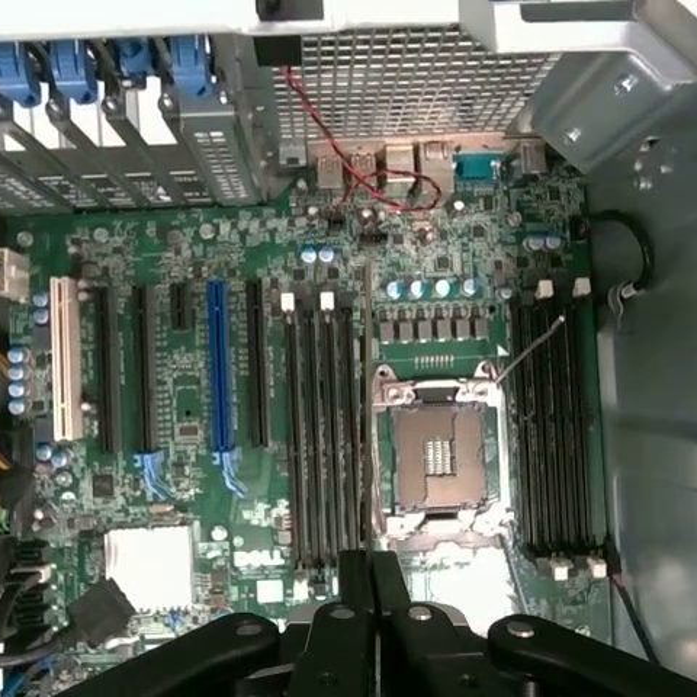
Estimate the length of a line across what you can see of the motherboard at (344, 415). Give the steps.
Physical size ≈ 31.0 cm
Endpoints: (33, 443), (597, 393)
Size in the image = √((597 - 33)² + (443 - 393)²) = 566 px
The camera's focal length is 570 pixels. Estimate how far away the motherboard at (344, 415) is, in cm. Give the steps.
Depth = focal length · physical size / size in the image = 570 · 31.0 / 566 = 31.2 cm
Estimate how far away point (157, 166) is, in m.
0.257
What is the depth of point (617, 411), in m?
0.305
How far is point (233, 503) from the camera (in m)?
0.312
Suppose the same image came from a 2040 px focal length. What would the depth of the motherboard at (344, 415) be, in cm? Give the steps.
Depth = focal length · physical size / size in the image = 2040 · 31.0 / 566 = 111.7 cm
